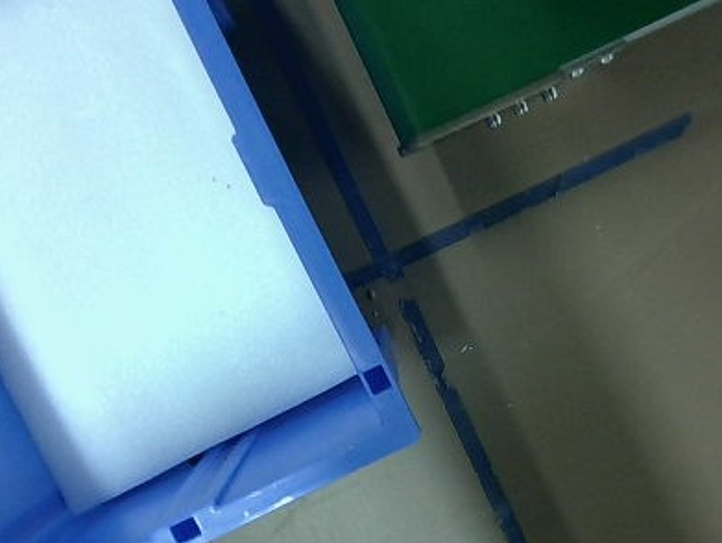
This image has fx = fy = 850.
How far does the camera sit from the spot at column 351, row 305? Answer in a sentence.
Relative to the camera, the spot at column 351, row 305 sits at a depth of 33.3cm.
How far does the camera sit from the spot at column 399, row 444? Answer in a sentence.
Relative to the camera, the spot at column 399, row 444 sits at a depth of 33.2cm.
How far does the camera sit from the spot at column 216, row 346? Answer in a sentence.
Relative to the camera, the spot at column 216, row 346 sits at a depth of 44.1cm.
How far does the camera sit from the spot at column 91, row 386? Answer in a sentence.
Relative to the camera, the spot at column 91, row 386 sits at a depth of 44.3cm.
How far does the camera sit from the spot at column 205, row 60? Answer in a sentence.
Relative to the camera, the spot at column 205, row 60 sits at a depth of 33.0cm.
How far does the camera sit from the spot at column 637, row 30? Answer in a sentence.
Relative to the camera, the spot at column 637, row 30 sits at a depth of 38.9cm.
